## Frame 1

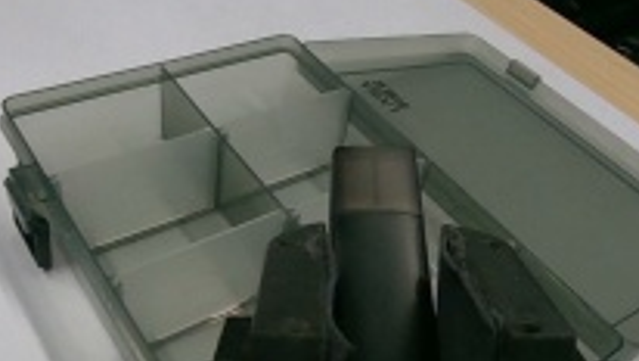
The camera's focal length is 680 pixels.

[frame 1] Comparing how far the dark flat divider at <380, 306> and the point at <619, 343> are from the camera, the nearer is the dark flat divider at <380, 306>.
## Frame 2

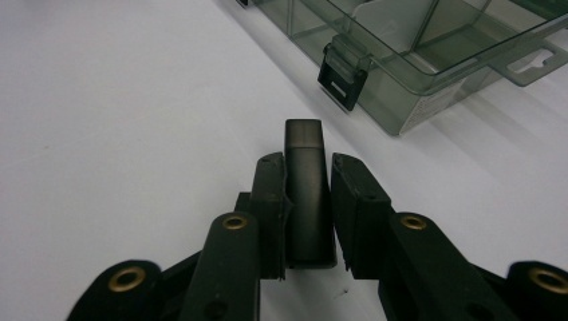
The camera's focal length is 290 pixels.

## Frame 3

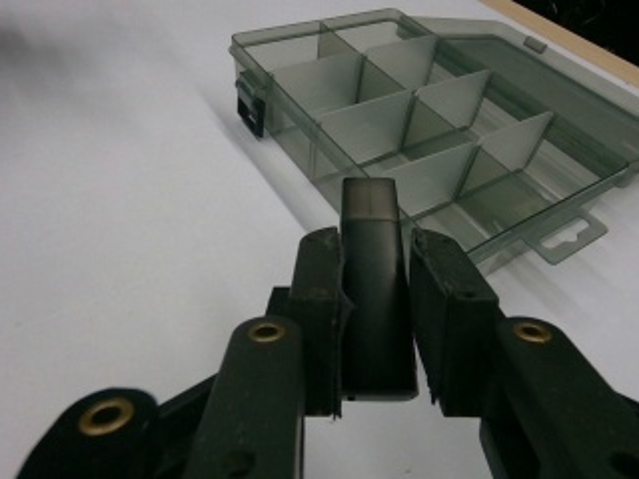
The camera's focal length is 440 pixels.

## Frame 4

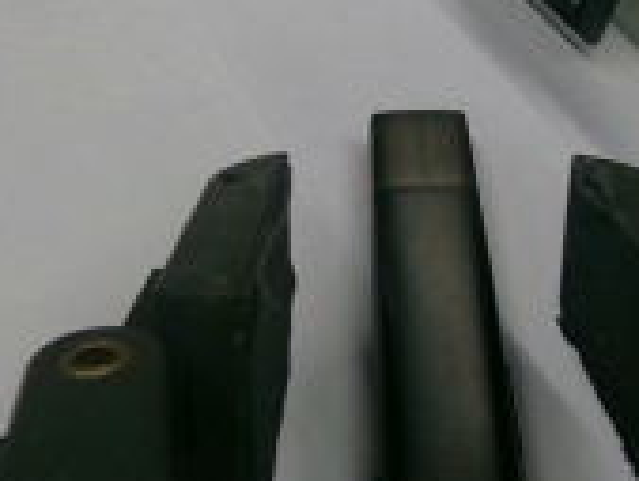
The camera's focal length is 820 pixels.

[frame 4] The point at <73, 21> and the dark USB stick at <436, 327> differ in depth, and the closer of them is the dark USB stick at <436, 327>.
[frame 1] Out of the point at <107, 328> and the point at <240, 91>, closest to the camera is the point at <107, 328>.
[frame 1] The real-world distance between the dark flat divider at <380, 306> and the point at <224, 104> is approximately 9.0 in.
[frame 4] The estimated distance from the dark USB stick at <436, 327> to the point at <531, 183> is 1.4 in.
